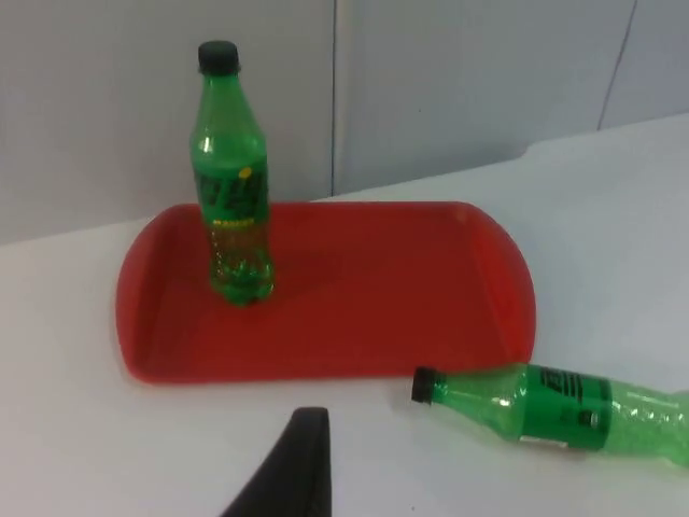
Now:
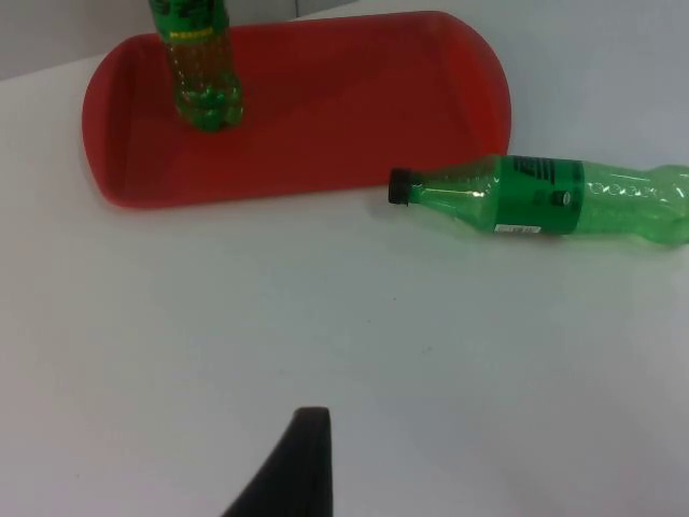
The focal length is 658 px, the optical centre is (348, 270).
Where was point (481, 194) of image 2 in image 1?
[507, 403]
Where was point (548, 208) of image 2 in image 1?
[575, 426]
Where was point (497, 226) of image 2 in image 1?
[523, 437]
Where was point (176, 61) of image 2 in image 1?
[215, 244]
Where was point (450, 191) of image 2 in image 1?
[475, 396]
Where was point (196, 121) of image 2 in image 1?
[227, 296]
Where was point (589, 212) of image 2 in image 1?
[617, 434]
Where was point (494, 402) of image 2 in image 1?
out of view
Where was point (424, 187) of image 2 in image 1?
[449, 389]
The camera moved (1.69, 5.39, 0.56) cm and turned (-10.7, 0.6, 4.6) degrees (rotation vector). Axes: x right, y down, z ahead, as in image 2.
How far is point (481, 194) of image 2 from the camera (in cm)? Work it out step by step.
Same point in image 1: (507, 403)
Lens distortion: small
Without the rotation = (507, 403) rotated by (10.7, -0.6, -4.6) degrees = (502, 266)
Disparity in y = 266 - 194 = 72 px
Pixels from centre = 266 - 270 = -4 px
Depth = (focal length × move down - pixels from centre × move ahead) / disparity = (658 × 5.39 - (-4) × 0.56) / 72 = (3546.62 - (-2.24)) / 72 = 3548.86 / 72 = 49.3 cm
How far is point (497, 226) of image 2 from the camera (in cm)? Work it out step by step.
Same point in image 1: (523, 437)
Lens distortion: small
Without the rotation = (523, 437) rotated by (10.7, -0.6, -4.6) degrees = (519, 297)
Disparity in y = 297 - 226 = 71 px
Pixels from centre = 297 - 270 = 27 px
Depth = (focal length × move down - pixels from centre × move ahead) / disparity = (658 × 5.39 - 27 × 0.56) / 71 = (3546.62 - 15.12) / 71 = 3531.5 / 71 = 49.7 cm
